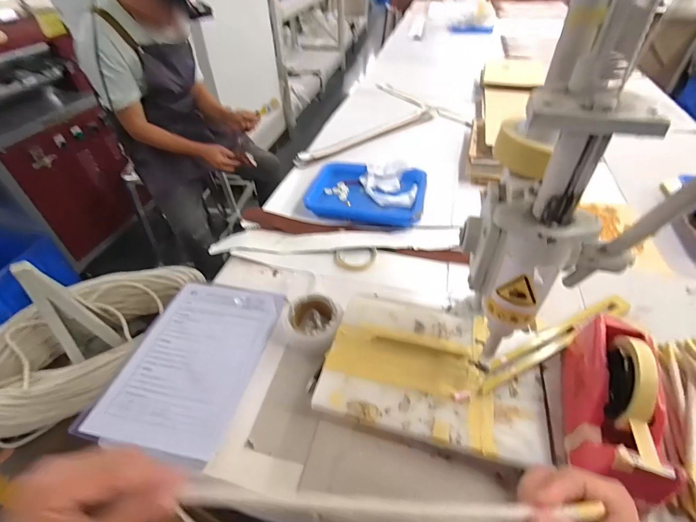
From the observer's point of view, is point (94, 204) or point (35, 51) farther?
point (94, 204)

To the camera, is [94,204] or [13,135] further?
[94,204]

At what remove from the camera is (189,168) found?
3.958 feet

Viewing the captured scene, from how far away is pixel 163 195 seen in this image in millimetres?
1241

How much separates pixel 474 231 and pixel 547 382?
0.261 metres

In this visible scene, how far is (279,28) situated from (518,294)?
7.529 ft

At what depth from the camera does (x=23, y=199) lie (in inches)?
51.82

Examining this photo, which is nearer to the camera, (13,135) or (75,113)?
(13,135)

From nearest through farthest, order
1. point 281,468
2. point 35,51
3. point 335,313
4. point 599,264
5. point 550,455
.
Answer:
point 599,264 < point 550,455 < point 281,468 < point 335,313 < point 35,51

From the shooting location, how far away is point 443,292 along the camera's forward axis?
2.236ft

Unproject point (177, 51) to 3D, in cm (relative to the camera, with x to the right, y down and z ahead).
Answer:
(-57.5, -70.7, 119.2)

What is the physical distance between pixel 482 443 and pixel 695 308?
1.521ft

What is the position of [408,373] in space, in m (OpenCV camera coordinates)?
(0.085, 0.159, 0.497)

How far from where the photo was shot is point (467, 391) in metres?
0.472

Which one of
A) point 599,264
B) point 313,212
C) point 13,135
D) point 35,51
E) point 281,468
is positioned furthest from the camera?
point 35,51

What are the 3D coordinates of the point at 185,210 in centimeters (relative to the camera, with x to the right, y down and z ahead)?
(-56.9, -17.6, 123.9)

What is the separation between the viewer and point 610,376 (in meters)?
0.402

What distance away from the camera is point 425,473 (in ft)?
1.505

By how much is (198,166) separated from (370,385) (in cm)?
104.9

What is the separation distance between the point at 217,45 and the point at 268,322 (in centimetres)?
173.8

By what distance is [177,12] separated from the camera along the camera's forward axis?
1086 mm

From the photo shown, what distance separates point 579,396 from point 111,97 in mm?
1368

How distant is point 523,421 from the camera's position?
44.7 centimetres
